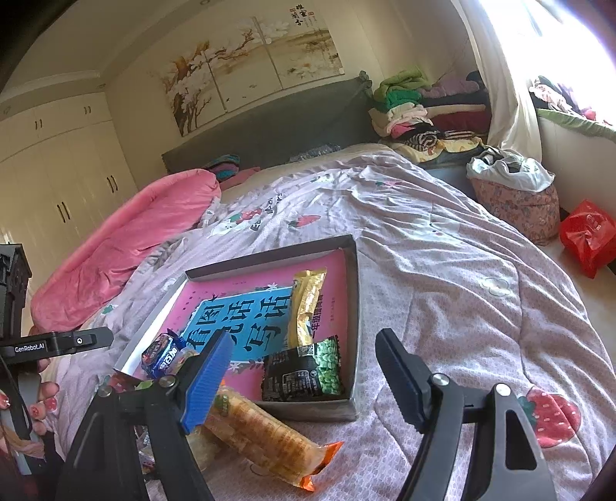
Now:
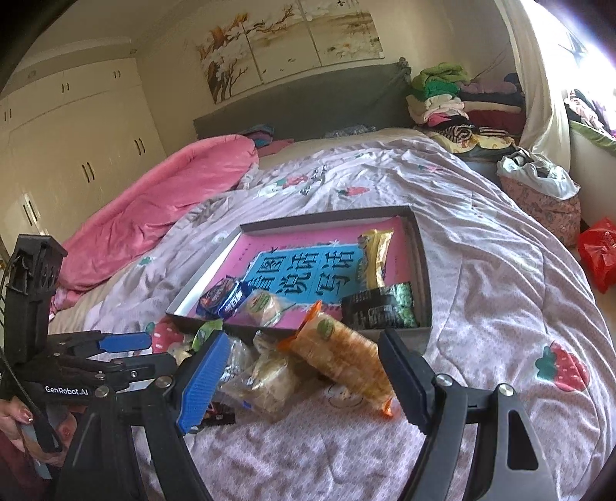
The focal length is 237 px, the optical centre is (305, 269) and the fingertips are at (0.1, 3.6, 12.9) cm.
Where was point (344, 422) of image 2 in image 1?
[264, 491]
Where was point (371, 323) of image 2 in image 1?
[285, 391]
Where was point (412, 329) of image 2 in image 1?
[325, 402]
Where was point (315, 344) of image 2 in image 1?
[216, 419]
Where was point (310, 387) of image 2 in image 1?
[231, 453]
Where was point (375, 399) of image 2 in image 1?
[283, 477]
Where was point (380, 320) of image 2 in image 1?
[295, 388]
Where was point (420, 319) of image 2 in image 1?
[346, 381]
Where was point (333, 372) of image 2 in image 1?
[237, 447]
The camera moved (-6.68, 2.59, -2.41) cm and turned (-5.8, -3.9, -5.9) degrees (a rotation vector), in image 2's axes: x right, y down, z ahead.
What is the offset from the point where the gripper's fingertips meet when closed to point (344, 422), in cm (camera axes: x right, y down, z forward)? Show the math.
Match in image 1: (264, 491)
Lens distortion: too large to triangulate
Depth by eye ≈ 15.3 cm
Right of the camera ≈ 3.0 cm
Down from the camera ≈ 11.7 cm
From the fingertips = (right, down, depth) − fingertips = (3.0, 11.7, 15.3) − (0.1, 3.6, 12.9) = (2.9, 8.1, 2.4) cm
Would the fingertips close on that exact spot? no
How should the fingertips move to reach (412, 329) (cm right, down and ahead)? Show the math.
Match in image 1: (325, 402)
Lens distortion: too large to triangulate
Depth by eye ≈ 16.4 cm
Right of the camera ≈ 8.2 cm
Down from the camera ≈ 4.6 cm
From the fingertips = (right, down, depth) − fingertips = (8.2, 4.6, 16.4) − (0.1, 3.6, 12.9) = (8.1, 1.0, 3.5) cm
Would the fingertips close on that exact spot? no
